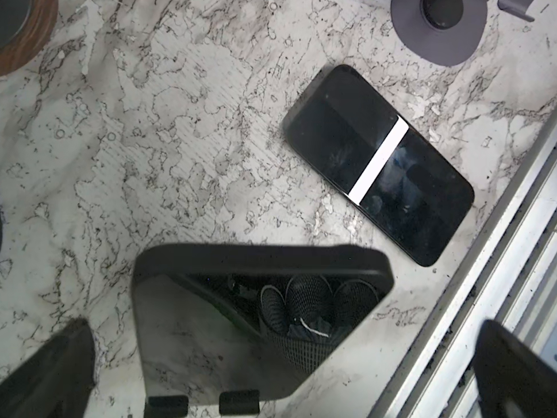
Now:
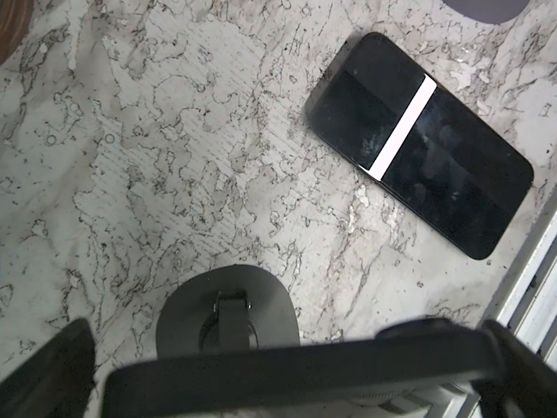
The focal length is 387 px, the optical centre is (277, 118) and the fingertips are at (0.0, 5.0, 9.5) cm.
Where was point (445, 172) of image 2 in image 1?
[399, 187]
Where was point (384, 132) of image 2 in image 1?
[348, 149]
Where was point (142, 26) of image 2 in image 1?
[148, 43]
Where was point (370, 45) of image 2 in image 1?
[341, 75]
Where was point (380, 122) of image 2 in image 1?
[346, 141]
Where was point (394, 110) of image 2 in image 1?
[359, 131]
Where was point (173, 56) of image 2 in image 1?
[172, 70]
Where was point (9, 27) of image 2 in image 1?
[34, 34]
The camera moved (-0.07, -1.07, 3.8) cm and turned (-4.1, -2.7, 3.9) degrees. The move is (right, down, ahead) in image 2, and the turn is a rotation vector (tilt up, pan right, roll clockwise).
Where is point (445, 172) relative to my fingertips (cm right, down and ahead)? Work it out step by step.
Match in image 1: (399, 187)
Lens distortion: small
Corrected for the turn = (399, 187) rotated by (4.1, 2.7, -3.9) degrees = (422, 151)
Parallax in x = 422 - 445 = -23 px
Pixels from centre = 422 - 277 = 145 px
Depth = (focal length × move right - pixels from centre × move ahead) / parallax = (387 × (-0.07) - 145 × 3.8) / (-23) = (-27.09 - 551) / (-23) = -578.09 / (-23) = 25.1 cm
Right of the camera ≈ 10.9 cm
Down from the camera ≈ 3.3 cm
Offset = (right, down, depth) - fingertips = (10.9, 3.3, 25.1) - (0.0, 5.0, 9.5) = (10.9, -1.7, 15.6) cm
Between the fingers? no
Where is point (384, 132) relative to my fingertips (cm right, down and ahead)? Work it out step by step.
Match in image 1: (348, 149)
Lens distortion: small
Corrected for the turn = (348, 149) rotated by (4.1, 2.7, -3.9) degrees = (368, 116)
Parallax in x = 368 - 384 = -16 px
Pixels from centre = 368 - 277 = 91 px
Depth = (focal length × move right - pixels from centre × move ahead) / parallax = (387 × (-0.07) - 91 × 3.8) / (-16) = (-27.09 - 345.8) / (-16) = -372.89 / (-16) = 23.3 cm
Right of the camera = (x - centre x) × depth / focal length = (384 - 277) × 23.3 / 387 = 6.4 cm
Down from the camera = (y - centre y) × depth / focal length = (132 - 118) × 23.3 / 387 = 0.8 cm
Offset = (right, down, depth) - fingertips = (6.4, 0.8, 23.3) - (0.0, 5.0, 9.5) = (6.4, -4.2, 13.8) cm
Between the fingers? no
